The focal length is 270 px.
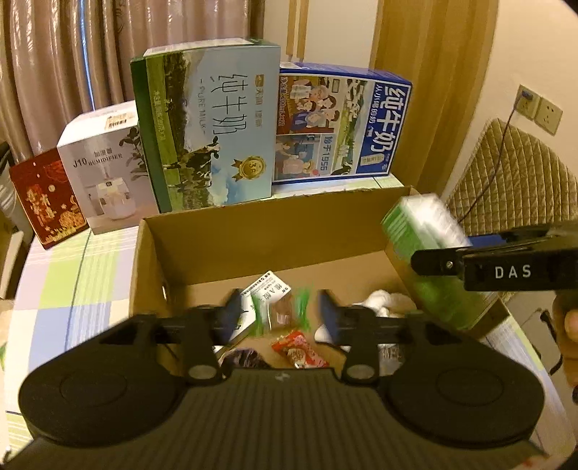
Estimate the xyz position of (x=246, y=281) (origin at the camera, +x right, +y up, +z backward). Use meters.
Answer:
(-0.049, -0.070, -0.354)

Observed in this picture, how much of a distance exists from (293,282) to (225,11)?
121.6 cm

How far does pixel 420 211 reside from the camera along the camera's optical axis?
0.628ft

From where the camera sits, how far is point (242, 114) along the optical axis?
360 millimetres

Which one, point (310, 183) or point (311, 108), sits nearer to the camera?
point (311, 108)

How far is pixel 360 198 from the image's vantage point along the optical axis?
0.313 meters

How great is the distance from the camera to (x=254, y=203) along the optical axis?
10.90 inches

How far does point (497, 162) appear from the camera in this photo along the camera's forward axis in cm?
61.2

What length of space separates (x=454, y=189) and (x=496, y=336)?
0.649 m

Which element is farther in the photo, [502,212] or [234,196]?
[502,212]

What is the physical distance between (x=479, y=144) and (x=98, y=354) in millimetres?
961

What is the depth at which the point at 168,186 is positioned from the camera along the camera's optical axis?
0.394 m

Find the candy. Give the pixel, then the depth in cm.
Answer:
[282,311], 32.1 cm

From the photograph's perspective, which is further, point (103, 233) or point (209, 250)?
point (103, 233)

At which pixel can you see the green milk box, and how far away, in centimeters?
(210,134), 36.3 centimeters

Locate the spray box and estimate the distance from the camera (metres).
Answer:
(408, 234), 0.195 metres

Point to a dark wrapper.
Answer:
(246, 358)

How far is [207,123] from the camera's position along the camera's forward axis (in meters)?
0.349

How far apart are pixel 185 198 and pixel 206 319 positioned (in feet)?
1.190

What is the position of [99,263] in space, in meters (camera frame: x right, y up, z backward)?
(-0.290, -0.054, -0.353)

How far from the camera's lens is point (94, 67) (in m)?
0.787
